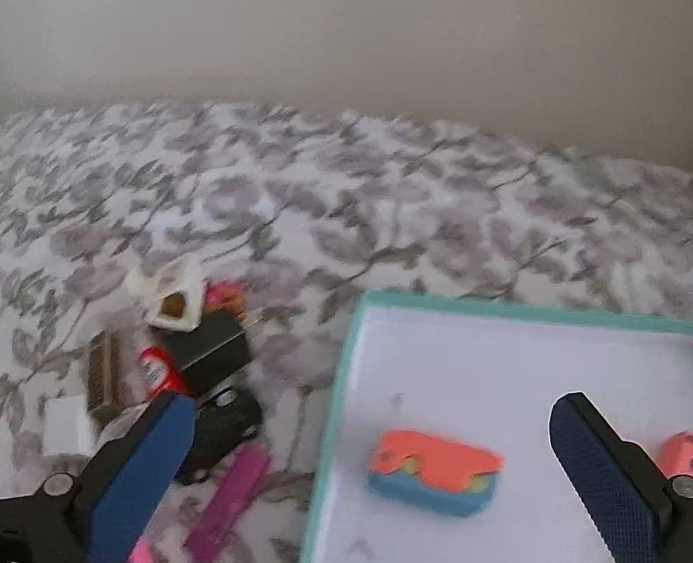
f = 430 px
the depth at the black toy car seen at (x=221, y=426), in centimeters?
23.8 cm.
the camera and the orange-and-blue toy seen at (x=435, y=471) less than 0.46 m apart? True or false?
True.
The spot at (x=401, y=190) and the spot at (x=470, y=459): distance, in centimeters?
26.6 cm.
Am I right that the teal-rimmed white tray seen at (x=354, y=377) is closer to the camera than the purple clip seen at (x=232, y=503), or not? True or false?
False.
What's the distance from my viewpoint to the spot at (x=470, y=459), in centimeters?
21.7 cm.
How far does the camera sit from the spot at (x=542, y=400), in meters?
0.258 m.
